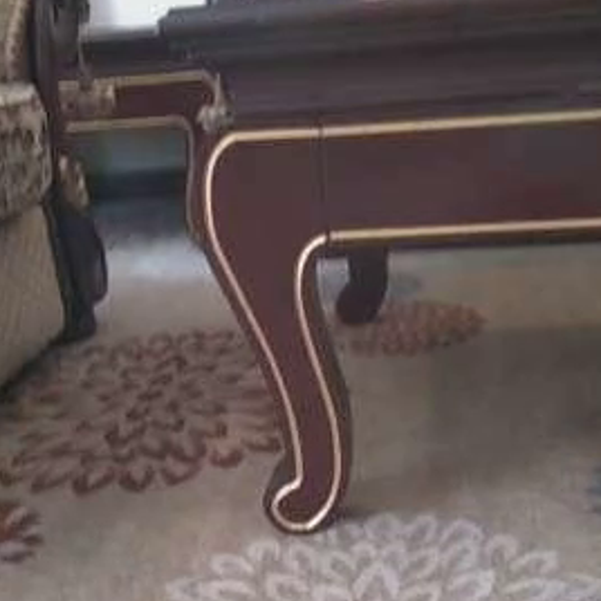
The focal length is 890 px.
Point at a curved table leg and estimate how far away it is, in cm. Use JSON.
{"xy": [261, 182], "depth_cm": 78.9}
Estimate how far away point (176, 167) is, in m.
2.720
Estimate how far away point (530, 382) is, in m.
1.268
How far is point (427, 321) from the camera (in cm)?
154.7
